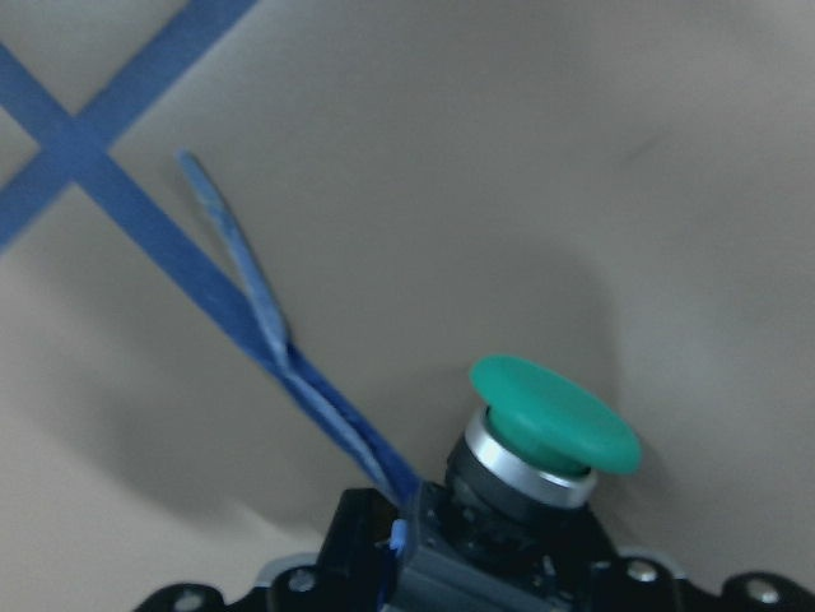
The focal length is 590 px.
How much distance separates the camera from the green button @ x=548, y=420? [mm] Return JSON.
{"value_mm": 126}
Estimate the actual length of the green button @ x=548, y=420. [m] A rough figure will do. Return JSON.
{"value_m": 0.04}
